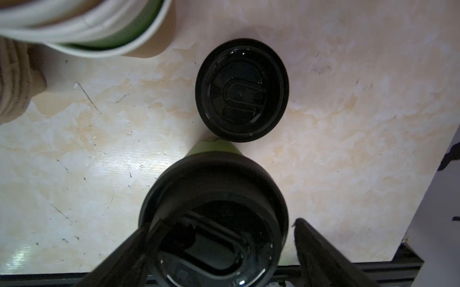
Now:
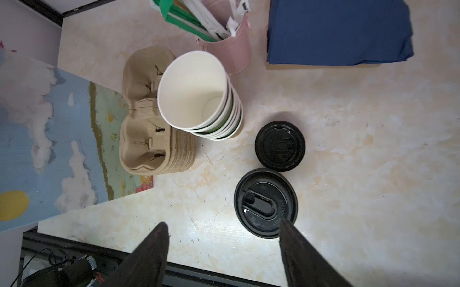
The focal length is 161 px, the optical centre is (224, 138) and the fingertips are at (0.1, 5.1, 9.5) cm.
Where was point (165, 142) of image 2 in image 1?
out of view
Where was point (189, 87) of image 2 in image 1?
out of view
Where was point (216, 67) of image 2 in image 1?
out of view
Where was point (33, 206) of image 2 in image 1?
out of view
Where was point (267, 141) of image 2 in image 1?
[219, 79]
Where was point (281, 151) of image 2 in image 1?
[242, 104]
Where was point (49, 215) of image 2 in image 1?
out of view
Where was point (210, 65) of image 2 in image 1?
out of view
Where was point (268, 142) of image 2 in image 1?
[222, 82]
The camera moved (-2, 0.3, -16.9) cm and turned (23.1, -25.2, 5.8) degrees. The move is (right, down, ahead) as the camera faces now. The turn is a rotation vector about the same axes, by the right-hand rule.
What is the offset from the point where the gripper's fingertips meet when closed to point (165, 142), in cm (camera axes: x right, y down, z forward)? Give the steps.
Match in image 1: out of view, so can't triangulate
Estimated depth ≈ 26.6 cm
Right of the camera = (x - centre x) × depth / focal length = (165 - 224) × 26.6 / 161 = -9.7 cm
Down from the camera = (y - centre y) × depth / focal length = (142 - 138) × 26.6 / 161 = 0.7 cm
From the fingertips = (right, down, depth) - fingertips = (-9.7, 0.7, 26.6) - (0.1, 5.1, 9.5) = (-9.8, -4.4, 17.1) cm
Is that point where the fingertips would close? no
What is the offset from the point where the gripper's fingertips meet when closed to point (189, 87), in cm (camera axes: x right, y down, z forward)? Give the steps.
Match in image 1: out of view, so can't triangulate
Estimated depth ≈ 23.3 cm
Right of the camera ≈ -5.1 cm
Down from the camera ≈ -6.8 cm
From the fingertips = (right, down, depth) - fingertips = (-5.1, -6.8, 23.3) - (0.1, 5.1, 9.5) = (-5.2, -11.9, 13.8) cm
Is that point where the fingertips would close? no
